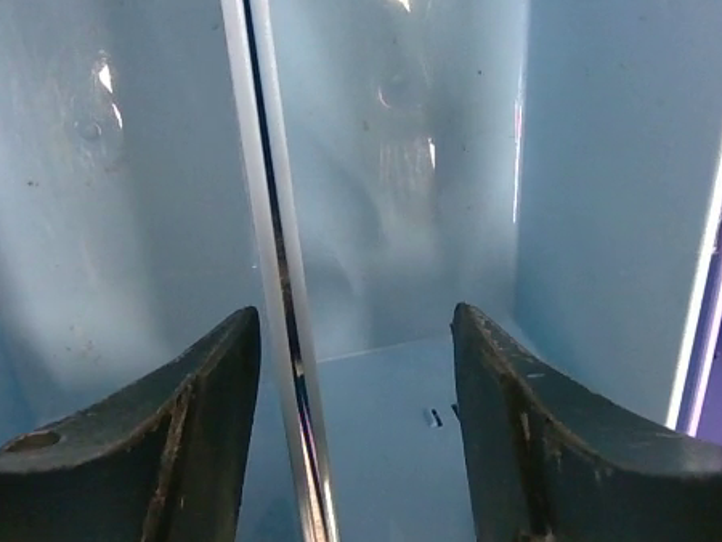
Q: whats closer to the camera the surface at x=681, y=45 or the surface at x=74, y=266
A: surface at x=681, y=45
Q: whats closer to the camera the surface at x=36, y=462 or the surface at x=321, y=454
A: surface at x=36, y=462
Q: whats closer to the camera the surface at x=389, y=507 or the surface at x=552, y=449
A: surface at x=552, y=449
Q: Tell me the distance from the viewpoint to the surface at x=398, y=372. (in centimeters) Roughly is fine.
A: 18
